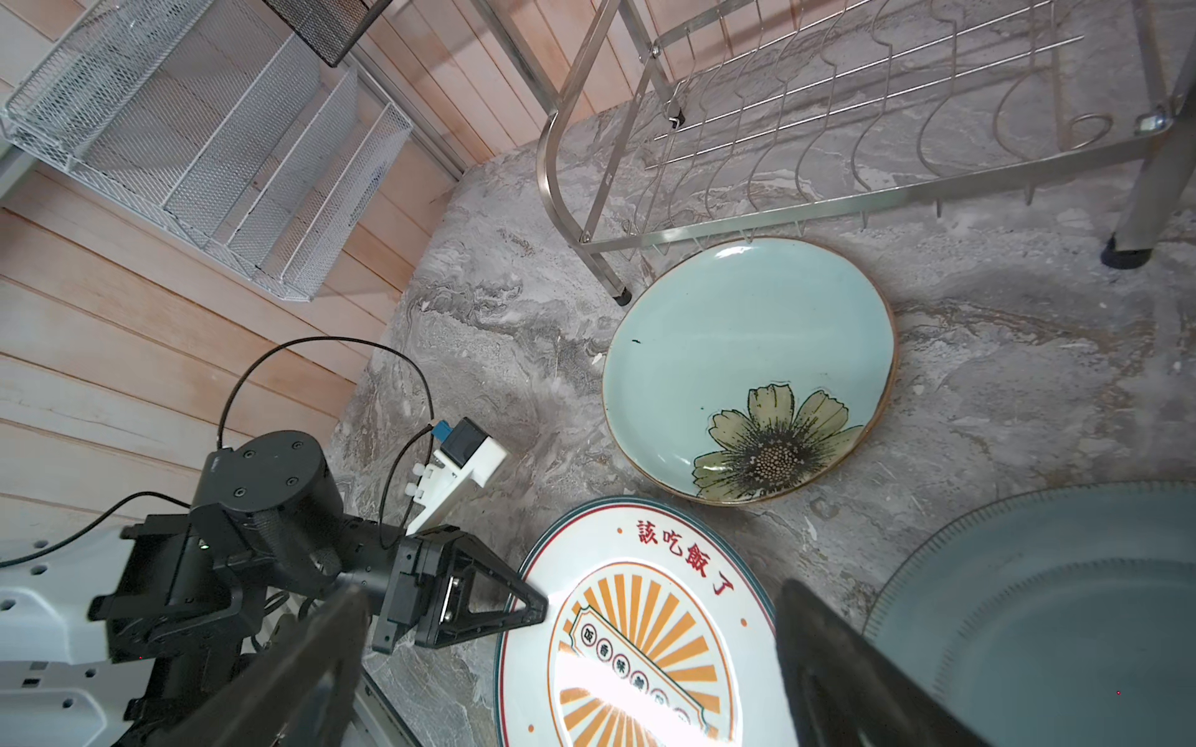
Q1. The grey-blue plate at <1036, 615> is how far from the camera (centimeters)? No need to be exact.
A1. About 18 centimeters from the camera.

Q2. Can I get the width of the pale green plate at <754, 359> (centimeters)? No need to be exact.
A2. I'd put it at 19 centimeters.

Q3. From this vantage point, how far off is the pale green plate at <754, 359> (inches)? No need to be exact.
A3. 12 inches, roughly.

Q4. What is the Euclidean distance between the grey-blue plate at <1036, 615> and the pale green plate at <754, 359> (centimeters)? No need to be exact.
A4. Around 18 centimeters.

